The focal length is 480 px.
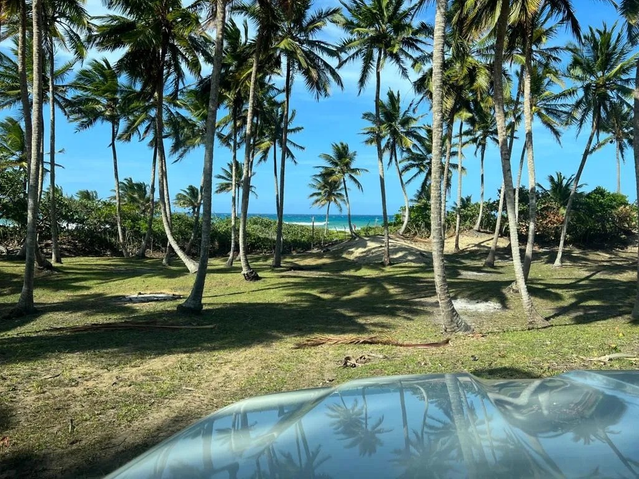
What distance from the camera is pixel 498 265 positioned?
25.6 m

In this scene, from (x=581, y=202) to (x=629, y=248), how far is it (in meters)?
4.39

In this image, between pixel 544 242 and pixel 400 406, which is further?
pixel 544 242

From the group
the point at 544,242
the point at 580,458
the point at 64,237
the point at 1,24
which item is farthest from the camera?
the point at 544,242

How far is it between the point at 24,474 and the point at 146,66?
767 inches

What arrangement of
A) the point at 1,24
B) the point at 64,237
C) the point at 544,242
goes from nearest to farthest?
the point at 1,24, the point at 64,237, the point at 544,242

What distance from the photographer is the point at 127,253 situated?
29.5 metres

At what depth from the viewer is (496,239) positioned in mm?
24835

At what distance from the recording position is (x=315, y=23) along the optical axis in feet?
70.0

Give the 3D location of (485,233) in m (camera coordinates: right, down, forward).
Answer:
(12.39, -0.42, 35.70)

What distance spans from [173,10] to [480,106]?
18.3m

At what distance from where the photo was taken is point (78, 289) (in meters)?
16.0

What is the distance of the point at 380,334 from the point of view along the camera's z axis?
10299 mm

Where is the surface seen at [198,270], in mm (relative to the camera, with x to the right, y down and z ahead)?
(-3050, 791, 12053)

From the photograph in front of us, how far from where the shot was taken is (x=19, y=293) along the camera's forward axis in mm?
15260

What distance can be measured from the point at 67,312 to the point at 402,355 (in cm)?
871

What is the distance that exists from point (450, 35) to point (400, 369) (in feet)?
52.8

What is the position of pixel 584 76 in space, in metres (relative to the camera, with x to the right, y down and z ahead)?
(11.96, -7.34, 21.47)

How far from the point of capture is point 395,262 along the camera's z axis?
26.4m

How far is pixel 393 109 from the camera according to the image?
3684cm

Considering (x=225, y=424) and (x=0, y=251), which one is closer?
(x=225, y=424)

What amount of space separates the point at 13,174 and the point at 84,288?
32.5 ft

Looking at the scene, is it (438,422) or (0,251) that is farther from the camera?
(0,251)
